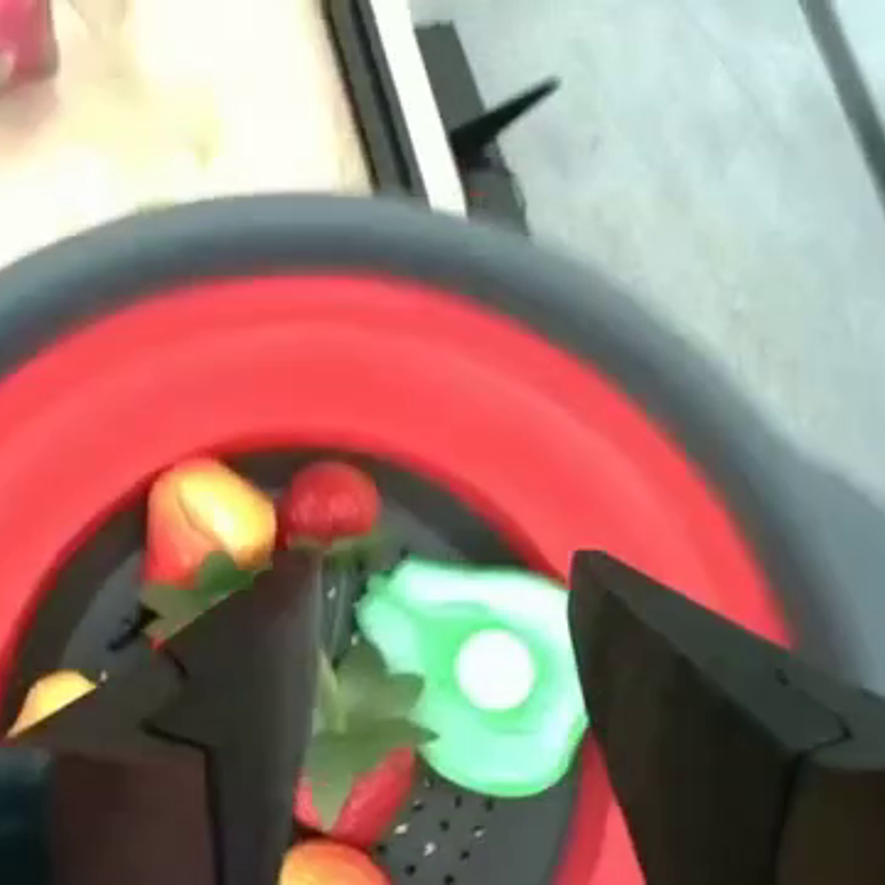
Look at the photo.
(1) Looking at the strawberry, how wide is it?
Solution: 2.4 centimetres
